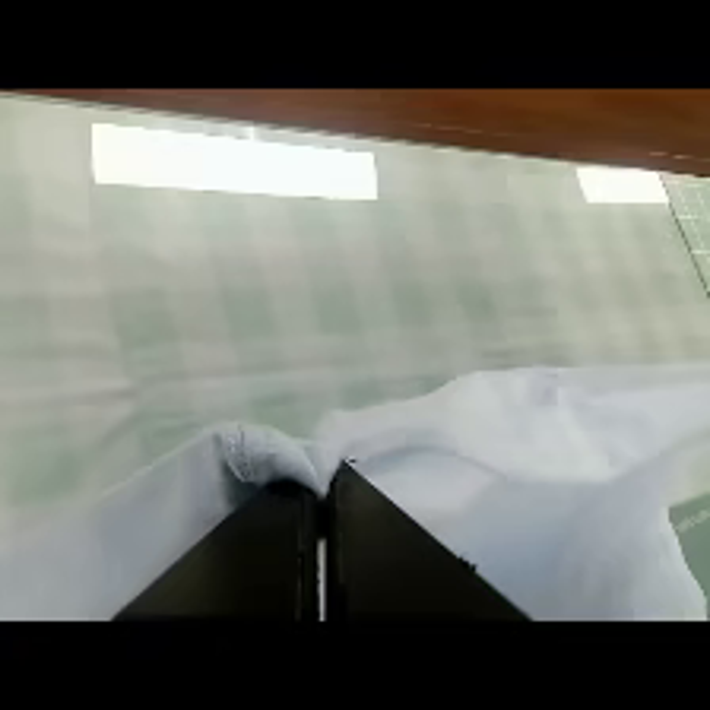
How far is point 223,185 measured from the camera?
22.13 inches

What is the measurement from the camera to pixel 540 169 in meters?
0.791

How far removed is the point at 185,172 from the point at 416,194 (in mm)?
220

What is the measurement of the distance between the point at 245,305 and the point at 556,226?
386 millimetres

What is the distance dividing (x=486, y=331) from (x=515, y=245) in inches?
4.48

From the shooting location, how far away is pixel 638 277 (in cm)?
81.8

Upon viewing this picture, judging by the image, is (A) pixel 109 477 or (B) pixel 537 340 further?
(B) pixel 537 340

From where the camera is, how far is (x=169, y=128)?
1.824 ft

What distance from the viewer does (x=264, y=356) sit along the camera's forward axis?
525mm

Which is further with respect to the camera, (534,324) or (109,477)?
(534,324)

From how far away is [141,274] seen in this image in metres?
0.498

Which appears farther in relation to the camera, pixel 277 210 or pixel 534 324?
pixel 534 324

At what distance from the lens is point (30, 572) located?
395mm

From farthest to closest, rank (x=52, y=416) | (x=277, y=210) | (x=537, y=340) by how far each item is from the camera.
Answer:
(x=537, y=340), (x=277, y=210), (x=52, y=416)

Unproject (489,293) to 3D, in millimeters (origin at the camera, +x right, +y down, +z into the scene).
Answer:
(141, -66, 677)

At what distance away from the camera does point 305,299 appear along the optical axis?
1.849 feet

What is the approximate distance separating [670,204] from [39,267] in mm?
744

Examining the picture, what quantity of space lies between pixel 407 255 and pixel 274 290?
0.465ft

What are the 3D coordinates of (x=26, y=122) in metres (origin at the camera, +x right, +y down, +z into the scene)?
(-0.198, -0.160, 0.496)

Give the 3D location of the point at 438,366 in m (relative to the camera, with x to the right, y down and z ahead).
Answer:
(0.087, -0.001, 0.612)

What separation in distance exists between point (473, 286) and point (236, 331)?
0.805 ft

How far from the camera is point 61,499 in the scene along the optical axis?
41.8cm

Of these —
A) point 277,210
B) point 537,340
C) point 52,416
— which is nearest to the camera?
point 52,416
